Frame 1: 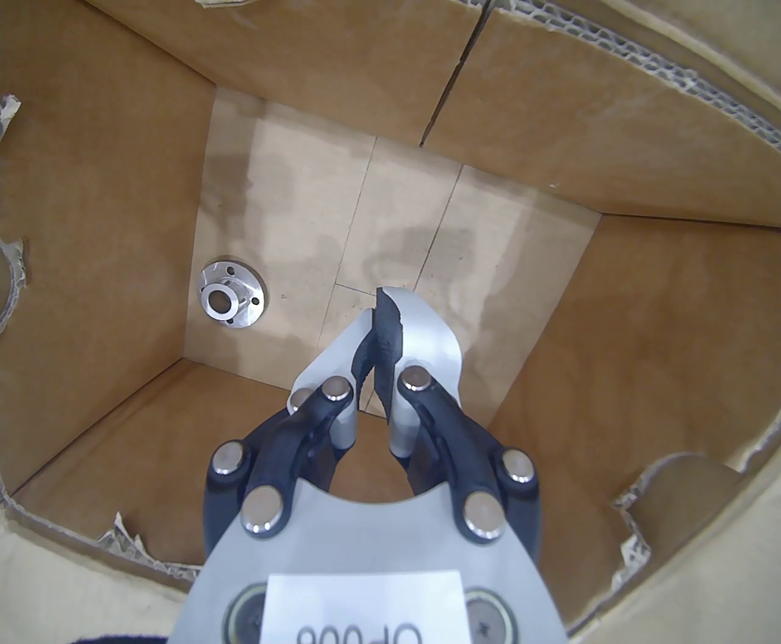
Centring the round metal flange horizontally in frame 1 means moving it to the right.
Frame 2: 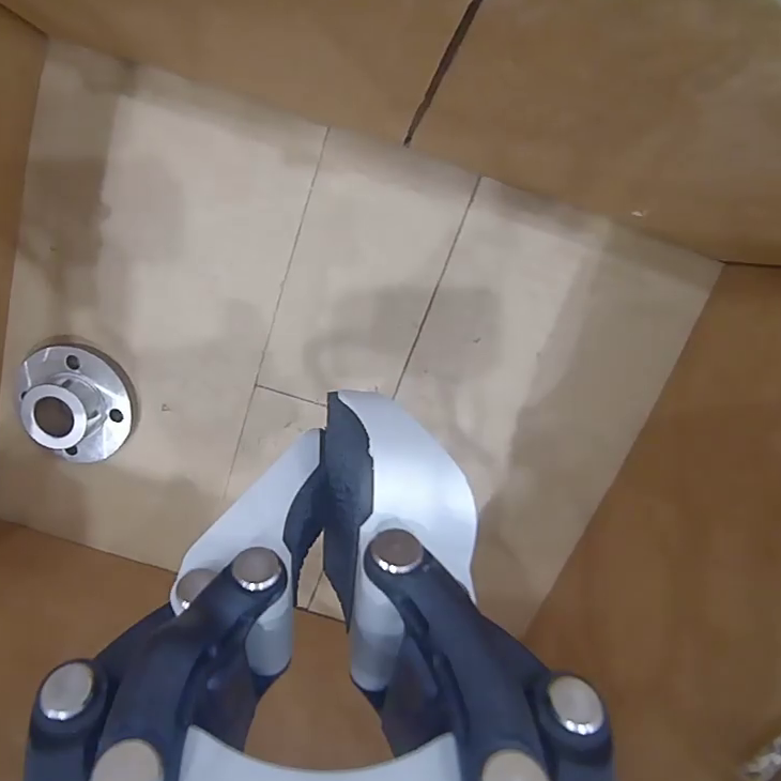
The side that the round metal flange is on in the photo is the left.
